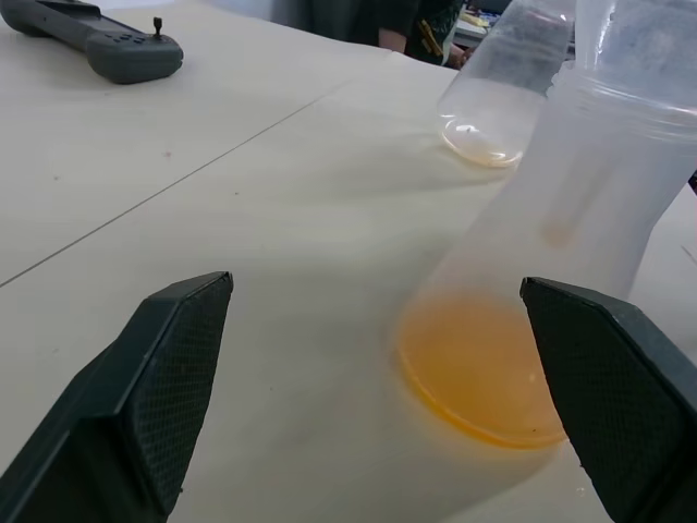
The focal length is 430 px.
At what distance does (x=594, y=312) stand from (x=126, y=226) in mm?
243

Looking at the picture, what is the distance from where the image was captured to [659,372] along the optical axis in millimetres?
60

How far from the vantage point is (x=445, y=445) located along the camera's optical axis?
163mm

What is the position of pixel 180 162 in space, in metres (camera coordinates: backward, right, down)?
(-0.317, -0.124, -0.075)

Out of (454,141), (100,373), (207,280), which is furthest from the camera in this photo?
(454,141)

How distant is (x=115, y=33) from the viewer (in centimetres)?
43.5

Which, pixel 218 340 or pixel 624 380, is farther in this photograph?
pixel 218 340

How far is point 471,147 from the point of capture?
0.395 m

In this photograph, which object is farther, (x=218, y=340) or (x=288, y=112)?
(x=288, y=112)

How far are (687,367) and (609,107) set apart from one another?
0.072 metres

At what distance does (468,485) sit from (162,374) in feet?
0.426

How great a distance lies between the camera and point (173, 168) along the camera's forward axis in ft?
1.012

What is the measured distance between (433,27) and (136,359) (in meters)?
1.131

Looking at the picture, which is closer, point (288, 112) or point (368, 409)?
point (368, 409)

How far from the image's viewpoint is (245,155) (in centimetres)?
34.4

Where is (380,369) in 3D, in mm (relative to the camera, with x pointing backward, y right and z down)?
(-186, 14, 46)

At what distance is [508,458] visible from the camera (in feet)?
0.533

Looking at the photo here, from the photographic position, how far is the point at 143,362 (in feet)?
0.200

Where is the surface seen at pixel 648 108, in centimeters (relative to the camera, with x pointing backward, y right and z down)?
(-10.1, 7.2, -3.7)

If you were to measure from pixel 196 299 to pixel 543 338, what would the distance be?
7.2 centimetres

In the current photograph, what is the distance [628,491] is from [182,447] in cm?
7.0

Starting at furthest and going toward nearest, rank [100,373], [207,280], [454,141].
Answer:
1. [454,141]
2. [207,280]
3. [100,373]

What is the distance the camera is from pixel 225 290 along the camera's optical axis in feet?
0.321
